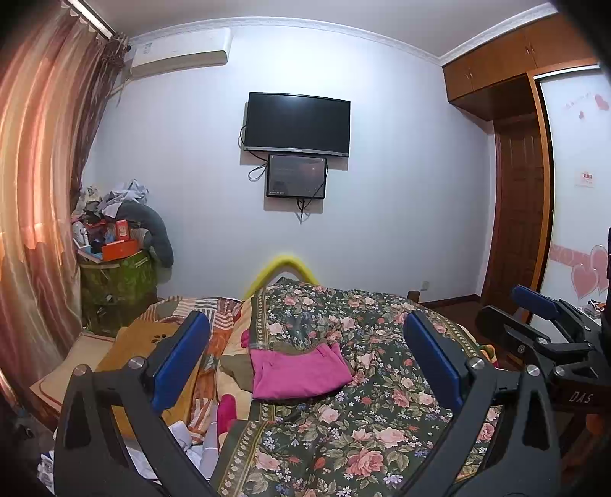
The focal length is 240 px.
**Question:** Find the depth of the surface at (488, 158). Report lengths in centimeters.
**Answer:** Somewhere near 181.8 cm.

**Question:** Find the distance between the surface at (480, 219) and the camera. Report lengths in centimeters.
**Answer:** The depth is 193.5 cm.

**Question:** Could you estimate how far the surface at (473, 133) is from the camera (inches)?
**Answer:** It's roughly 68.2 in from the lens.

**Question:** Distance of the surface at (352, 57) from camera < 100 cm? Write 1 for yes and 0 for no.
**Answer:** 0

